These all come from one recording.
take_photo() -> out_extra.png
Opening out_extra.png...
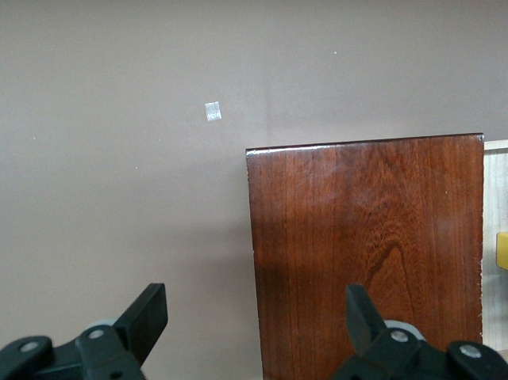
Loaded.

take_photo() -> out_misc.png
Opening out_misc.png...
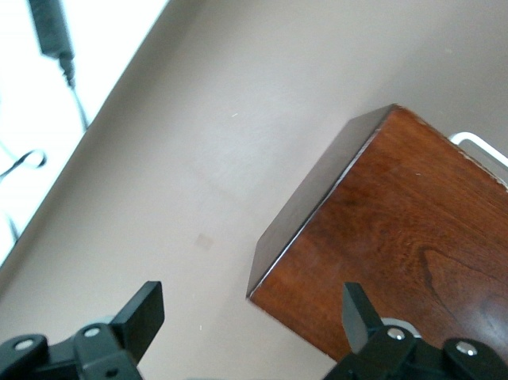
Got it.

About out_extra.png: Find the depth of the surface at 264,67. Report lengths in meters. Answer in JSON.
{"estimate_m": 0.521}
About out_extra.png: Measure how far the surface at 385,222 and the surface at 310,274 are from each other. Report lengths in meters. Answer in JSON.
{"estimate_m": 0.101}
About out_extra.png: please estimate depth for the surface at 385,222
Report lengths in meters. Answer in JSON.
{"estimate_m": 0.336}
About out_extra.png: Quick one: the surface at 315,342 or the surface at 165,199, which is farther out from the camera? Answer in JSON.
{"estimate": "surface at 165,199"}
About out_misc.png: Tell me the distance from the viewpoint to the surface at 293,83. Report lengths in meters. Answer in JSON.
{"estimate_m": 0.504}
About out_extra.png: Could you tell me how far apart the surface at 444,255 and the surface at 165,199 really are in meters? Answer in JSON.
{"estimate_m": 0.428}
